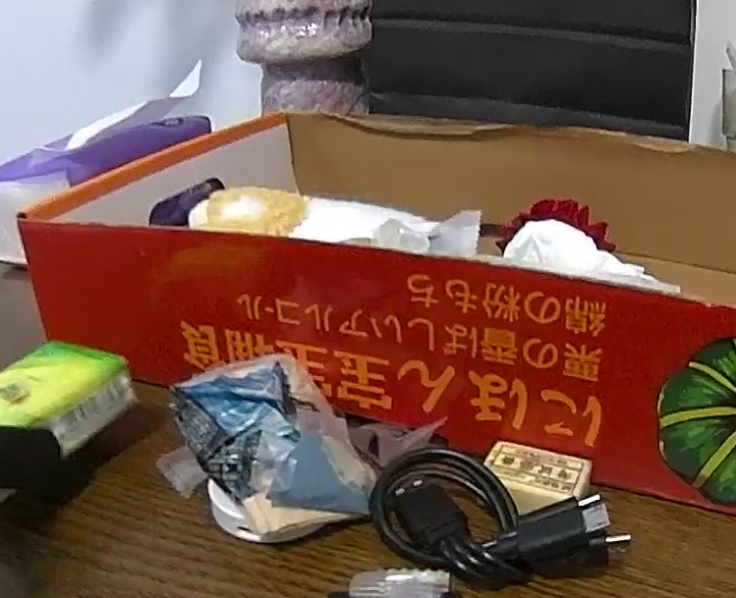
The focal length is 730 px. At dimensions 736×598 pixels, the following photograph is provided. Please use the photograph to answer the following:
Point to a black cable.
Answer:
(461,516)

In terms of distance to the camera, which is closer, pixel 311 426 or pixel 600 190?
pixel 311 426

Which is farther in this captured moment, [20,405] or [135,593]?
[20,405]

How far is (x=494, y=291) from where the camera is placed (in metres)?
0.207

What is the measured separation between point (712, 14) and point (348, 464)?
54.8 centimetres

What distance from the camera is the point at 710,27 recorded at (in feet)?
1.817

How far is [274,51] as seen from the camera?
24.34 inches

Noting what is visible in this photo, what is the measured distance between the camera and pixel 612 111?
1.684 feet

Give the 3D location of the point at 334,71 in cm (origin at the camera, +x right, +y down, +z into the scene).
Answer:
(-3.1, -20.7, 63.7)

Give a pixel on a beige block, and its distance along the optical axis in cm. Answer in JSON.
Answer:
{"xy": [535, 467], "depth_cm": 21.3}

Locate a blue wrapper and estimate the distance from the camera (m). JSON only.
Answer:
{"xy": [245, 428], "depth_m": 0.202}

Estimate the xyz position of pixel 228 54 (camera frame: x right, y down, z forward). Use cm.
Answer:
(-15.8, -28.4, 79.5)

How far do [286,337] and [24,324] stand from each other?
0.200 m

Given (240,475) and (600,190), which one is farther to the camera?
(600,190)

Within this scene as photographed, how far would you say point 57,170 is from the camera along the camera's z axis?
1.298 ft

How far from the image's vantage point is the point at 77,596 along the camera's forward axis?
18.6cm

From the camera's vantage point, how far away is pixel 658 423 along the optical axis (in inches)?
7.94

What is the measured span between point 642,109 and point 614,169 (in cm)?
14.2

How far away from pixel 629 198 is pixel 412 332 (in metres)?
0.227

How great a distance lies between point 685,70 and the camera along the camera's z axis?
1.554 ft
